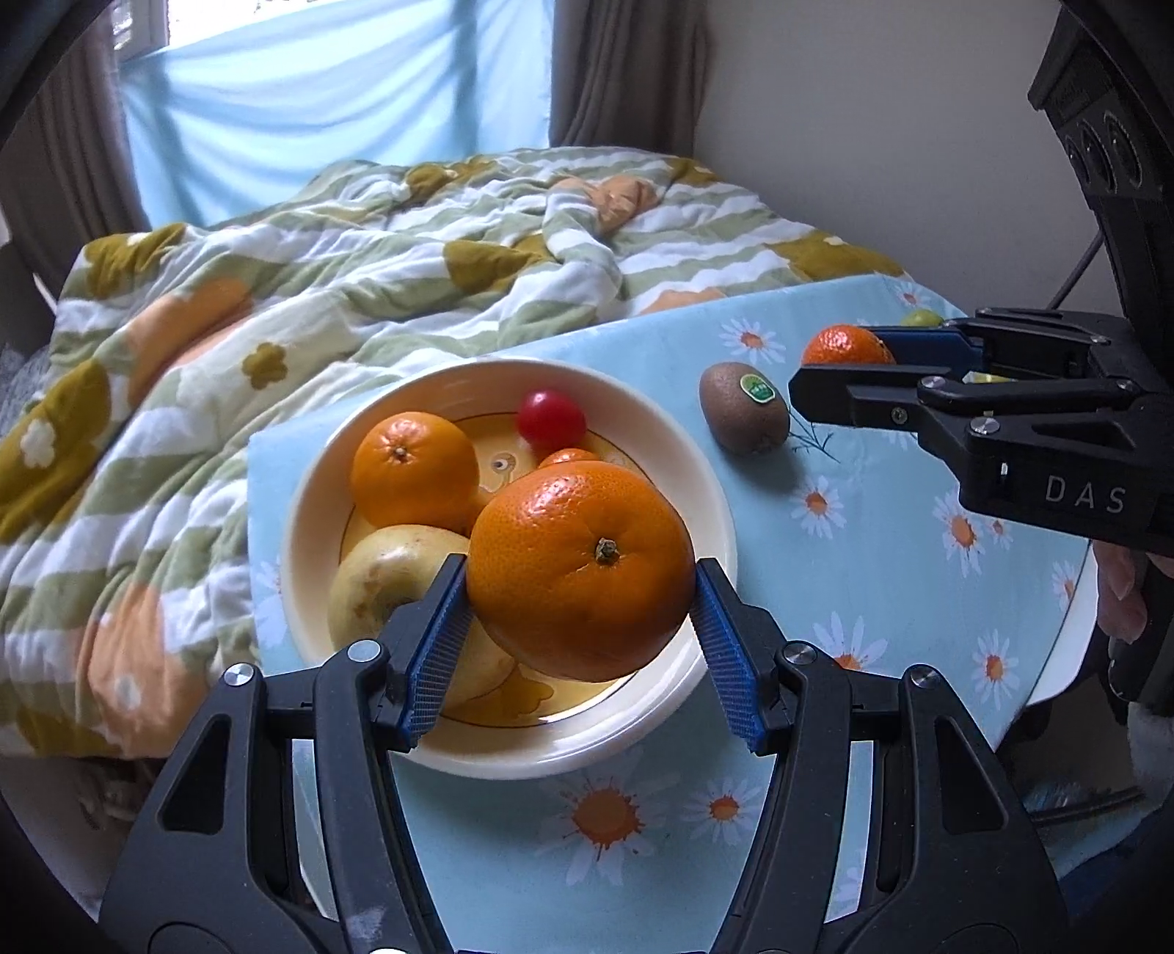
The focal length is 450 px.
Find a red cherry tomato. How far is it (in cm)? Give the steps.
Position in the image: (552, 419)
Edges: (519, 433), (583, 412)
Span in the image = √((583 - 519)² + (433 - 412)²) = 67 px
Actual span ≈ 3.4 cm
Depth = focal length × actual span / span in the image = 450 × 3.4 / 67 = 22.8 cm
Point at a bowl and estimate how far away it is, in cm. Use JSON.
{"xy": [676, 460], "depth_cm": 21.7}
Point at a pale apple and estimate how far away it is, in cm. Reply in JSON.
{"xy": [398, 588], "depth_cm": 13.0}
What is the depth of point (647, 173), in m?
0.916
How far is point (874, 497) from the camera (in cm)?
24.4
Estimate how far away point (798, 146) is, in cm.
87.3
